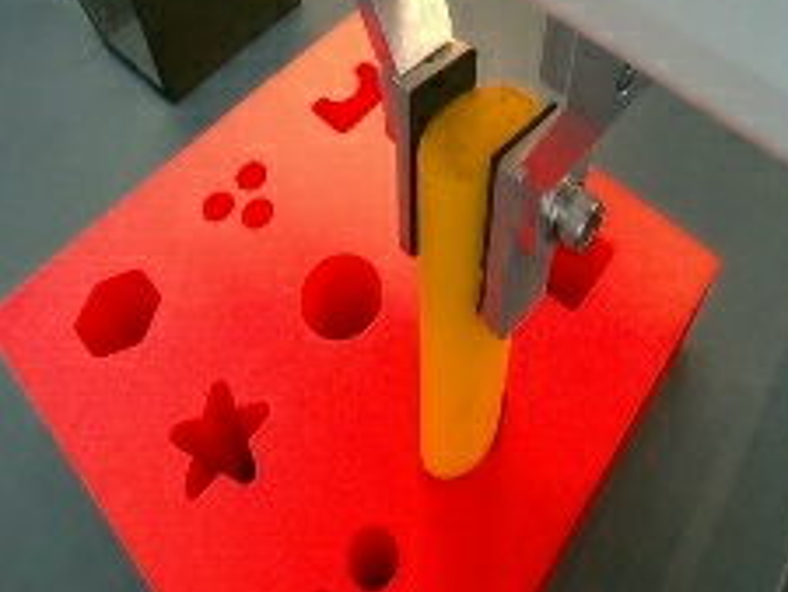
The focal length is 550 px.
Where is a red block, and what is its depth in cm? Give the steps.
Pixel: (250, 443)
Endpoints: (60, 252), (555, 557)
Size in the image = √((555 - 60)² + (557 - 252)²) = 581 px
Actual size ≈ 23.8 cm
Distance = focal length · actual size / size in the image = 550 · 23.8 / 581 = 22.5 cm
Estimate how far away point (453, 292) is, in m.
0.145
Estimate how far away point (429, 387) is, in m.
0.177
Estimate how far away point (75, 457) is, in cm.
20.6
